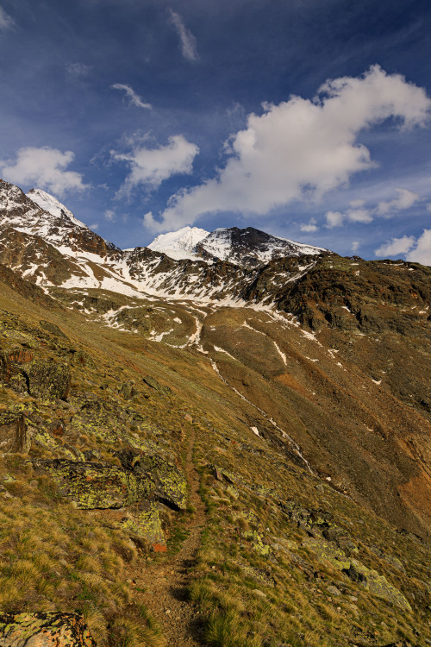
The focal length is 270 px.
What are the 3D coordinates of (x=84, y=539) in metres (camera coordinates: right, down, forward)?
(-4.57, 7.55, 9.30)

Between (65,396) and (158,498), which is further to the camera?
(65,396)

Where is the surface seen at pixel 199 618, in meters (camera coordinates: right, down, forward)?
(-0.46, 8.53, 7.69)

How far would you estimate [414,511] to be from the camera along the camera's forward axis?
40.9m

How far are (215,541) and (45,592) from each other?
8.87 metres

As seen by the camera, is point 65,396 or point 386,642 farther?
point 65,396

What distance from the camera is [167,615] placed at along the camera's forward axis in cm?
778

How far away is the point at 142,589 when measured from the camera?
28.2ft

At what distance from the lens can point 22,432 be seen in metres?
12.5

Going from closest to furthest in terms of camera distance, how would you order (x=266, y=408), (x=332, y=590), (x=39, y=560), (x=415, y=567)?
1. (x=39, y=560)
2. (x=332, y=590)
3. (x=415, y=567)
4. (x=266, y=408)

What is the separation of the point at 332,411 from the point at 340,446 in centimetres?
1139

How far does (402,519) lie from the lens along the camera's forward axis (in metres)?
39.2

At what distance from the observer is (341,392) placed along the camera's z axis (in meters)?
65.4

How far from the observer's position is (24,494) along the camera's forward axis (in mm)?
10148

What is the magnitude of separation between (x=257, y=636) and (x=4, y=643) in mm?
6060

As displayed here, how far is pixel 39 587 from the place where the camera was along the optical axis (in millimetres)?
6320

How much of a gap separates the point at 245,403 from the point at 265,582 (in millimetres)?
46415

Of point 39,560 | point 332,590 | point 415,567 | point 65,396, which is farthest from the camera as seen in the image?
point 415,567

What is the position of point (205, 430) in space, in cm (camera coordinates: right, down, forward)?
(-111, 1199, 2972)

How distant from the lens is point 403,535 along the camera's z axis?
103ft

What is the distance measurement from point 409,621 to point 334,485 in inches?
1188

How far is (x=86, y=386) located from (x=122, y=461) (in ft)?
31.9

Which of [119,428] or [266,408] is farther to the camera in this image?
[266,408]
